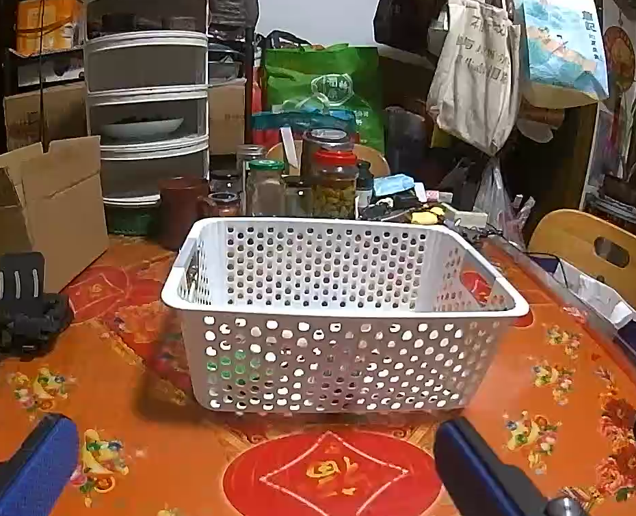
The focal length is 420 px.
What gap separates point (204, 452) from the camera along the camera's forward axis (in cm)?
31.9

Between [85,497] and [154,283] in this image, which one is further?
[154,283]

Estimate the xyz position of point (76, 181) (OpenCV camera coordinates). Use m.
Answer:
(-0.355, -0.123, 0.549)

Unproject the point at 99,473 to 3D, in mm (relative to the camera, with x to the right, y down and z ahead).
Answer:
(-174, 175, 276)

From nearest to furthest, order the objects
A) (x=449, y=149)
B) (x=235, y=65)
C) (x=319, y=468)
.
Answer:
(x=319, y=468)
(x=235, y=65)
(x=449, y=149)

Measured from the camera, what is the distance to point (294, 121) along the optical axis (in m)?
1.271

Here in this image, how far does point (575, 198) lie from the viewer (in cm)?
222.7

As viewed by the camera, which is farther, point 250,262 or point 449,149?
point 449,149

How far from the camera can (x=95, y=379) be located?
379mm

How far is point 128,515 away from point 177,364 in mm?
192

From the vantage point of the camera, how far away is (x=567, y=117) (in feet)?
3.964

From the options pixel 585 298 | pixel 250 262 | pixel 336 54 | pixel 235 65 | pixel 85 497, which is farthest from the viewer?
pixel 336 54

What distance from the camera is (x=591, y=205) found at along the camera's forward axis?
2.159 m

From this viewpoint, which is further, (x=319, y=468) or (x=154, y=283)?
(x=154, y=283)

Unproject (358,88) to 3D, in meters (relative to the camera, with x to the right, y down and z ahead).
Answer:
(0.144, -0.550, 1.294)

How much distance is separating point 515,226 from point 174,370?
3.424 ft

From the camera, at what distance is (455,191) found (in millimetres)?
966

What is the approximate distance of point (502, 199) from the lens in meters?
1.113

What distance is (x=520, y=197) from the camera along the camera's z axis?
43.88 inches

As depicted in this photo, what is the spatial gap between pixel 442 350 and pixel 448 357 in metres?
0.012

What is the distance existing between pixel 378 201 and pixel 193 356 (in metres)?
0.658

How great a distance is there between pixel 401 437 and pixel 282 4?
1.553 m

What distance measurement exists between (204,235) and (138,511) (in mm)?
301
